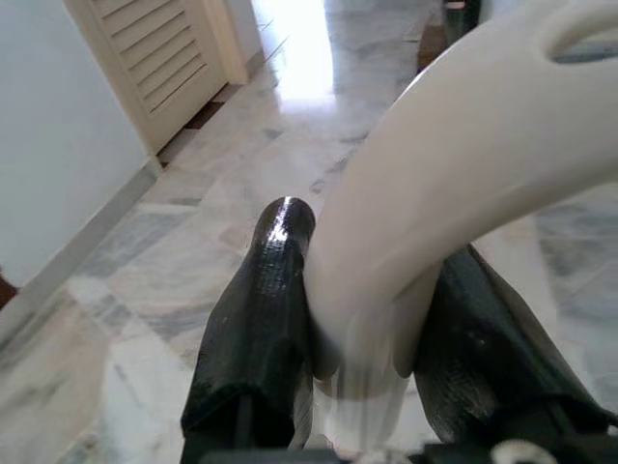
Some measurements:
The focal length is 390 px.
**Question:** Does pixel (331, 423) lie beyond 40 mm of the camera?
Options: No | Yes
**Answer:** Yes

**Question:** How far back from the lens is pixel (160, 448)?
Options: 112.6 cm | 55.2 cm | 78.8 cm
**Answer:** 78.8 cm

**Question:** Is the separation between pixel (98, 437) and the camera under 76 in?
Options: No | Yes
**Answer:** Yes

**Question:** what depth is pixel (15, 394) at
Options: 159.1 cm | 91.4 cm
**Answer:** 91.4 cm

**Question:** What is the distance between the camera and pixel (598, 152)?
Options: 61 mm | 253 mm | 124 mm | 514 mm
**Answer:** 61 mm

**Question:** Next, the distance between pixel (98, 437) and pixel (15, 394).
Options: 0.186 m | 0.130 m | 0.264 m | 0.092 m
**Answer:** 0.264 m

